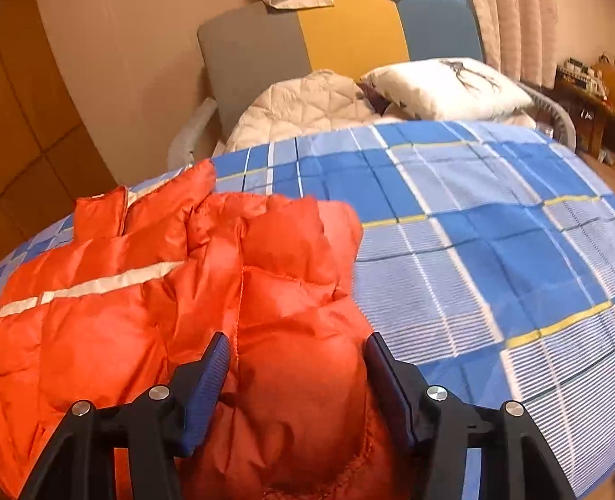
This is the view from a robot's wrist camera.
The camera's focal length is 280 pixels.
Measured from the camera, the blue plaid bedspread at x=503, y=238 is 0.241 m away.
From the cream quilt at x=302, y=106 to the blue plaid bedspread at x=503, y=238 it is 0.730 m.
Of the white pillow at x=448, y=88 and the cream quilt at x=302, y=106, the shallower in depth is the white pillow.
Of the surface at x=322, y=315 and the surface at x=417, y=409, the one in front from the camera's view is the surface at x=417, y=409.
The Euclidean distance from the surface at x=322, y=315 to the white pillow at x=448, y=88 measures 0.789 m.
In this image, the depth of the surface at x=485, y=101 is roughly 0.609 m.
Between the surface at x=485, y=124 and the surface at x=274, y=58, the distance is 0.778 m.
The camera depth at the surface at x=485, y=124 is 0.433 m.
